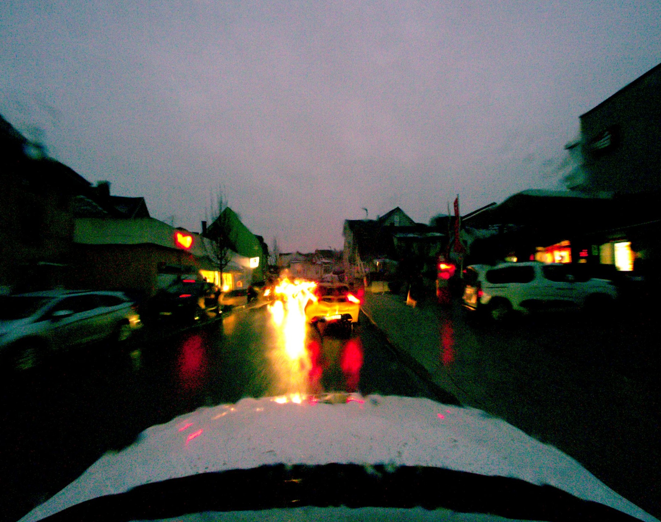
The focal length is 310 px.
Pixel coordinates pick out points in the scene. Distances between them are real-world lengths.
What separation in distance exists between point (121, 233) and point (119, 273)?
210cm

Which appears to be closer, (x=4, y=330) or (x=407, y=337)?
(x=4, y=330)

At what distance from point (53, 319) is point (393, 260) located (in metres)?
38.6

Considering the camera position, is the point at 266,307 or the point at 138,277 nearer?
the point at 138,277

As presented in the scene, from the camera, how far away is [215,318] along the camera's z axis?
42.9 ft

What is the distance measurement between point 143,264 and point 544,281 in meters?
17.9

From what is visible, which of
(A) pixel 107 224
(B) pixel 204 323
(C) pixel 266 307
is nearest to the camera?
(B) pixel 204 323

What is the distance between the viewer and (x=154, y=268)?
657 inches

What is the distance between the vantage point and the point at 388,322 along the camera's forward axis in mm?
9861

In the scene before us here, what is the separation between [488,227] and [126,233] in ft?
110

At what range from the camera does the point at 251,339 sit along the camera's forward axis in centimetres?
752

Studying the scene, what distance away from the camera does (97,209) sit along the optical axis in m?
20.3

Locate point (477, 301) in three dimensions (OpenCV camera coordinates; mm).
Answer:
(4690, 1291, 9829)

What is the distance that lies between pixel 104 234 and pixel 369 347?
630 inches

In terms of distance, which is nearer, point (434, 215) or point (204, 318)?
point (204, 318)

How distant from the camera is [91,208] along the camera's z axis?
1956cm

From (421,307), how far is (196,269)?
631 inches

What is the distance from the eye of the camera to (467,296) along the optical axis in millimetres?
10573

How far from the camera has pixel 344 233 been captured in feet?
208

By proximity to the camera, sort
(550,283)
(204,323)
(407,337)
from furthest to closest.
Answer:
(204,323)
(550,283)
(407,337)

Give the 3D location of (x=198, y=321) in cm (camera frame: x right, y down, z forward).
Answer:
(-525, 241, 1199)

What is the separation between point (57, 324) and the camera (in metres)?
6.06

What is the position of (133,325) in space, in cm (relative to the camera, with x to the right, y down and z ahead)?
(-556, 181, 844)
